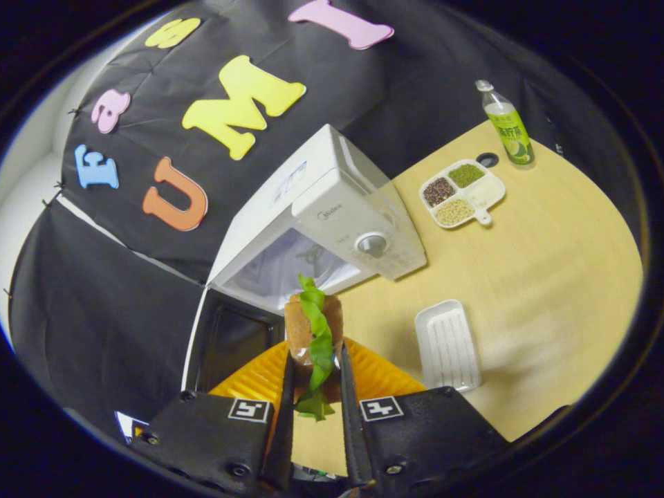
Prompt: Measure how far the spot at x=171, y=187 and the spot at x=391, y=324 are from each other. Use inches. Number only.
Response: 34.5

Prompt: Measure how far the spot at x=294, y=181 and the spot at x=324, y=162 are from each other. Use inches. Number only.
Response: 2.6

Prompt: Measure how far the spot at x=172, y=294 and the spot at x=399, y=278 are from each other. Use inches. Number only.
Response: 35.4

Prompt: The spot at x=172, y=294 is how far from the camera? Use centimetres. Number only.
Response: 75.8

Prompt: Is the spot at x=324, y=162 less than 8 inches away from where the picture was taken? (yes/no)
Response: No.

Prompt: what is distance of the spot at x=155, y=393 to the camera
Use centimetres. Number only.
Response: 63.2

